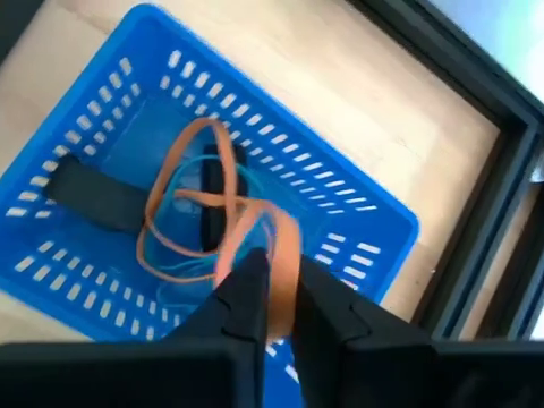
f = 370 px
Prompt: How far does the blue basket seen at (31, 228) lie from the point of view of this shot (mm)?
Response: 146 millimeters.

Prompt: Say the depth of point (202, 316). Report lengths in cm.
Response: 6.4 centimeters from the camera.

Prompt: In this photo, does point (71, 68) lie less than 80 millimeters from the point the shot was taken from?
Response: No

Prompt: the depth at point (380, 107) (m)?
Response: About 0.234 meters.

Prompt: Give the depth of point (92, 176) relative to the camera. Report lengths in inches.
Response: It's 5.5 inches away.

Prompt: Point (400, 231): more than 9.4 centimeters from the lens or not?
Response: Yes

